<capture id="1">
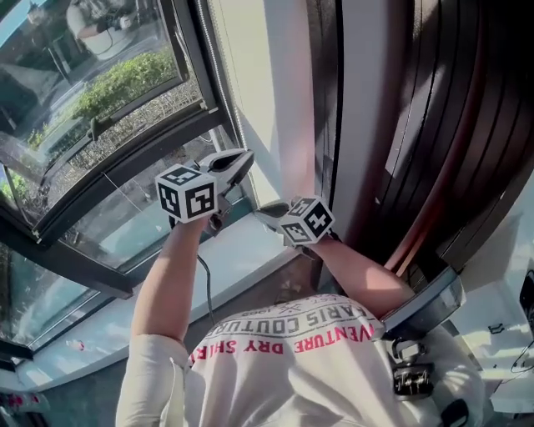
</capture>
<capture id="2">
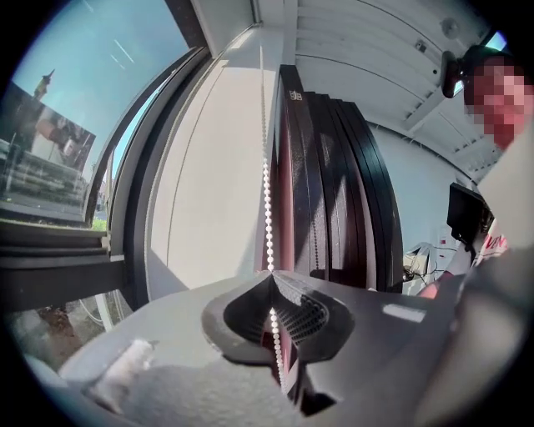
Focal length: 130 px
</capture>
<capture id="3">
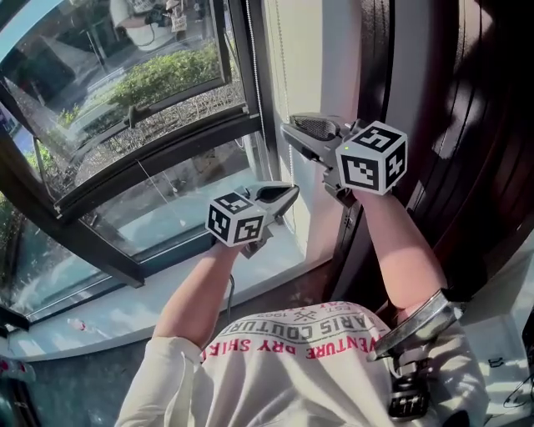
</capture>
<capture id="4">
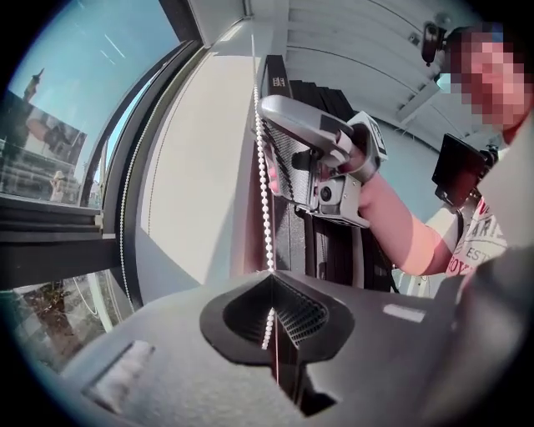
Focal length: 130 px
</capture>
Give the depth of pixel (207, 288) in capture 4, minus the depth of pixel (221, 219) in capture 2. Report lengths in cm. -13cm
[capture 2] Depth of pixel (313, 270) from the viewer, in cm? 22cm
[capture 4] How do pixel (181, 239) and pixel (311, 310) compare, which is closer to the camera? pixel (311, 310)
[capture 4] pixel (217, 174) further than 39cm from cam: no
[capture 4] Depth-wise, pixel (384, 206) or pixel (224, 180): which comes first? pixel (384, 206)
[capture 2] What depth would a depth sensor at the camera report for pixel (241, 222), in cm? 20cm
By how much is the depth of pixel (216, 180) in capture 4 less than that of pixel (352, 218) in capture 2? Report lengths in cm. 11cm
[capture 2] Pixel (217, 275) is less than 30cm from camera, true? yes
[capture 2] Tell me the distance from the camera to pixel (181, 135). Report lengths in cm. 24cm
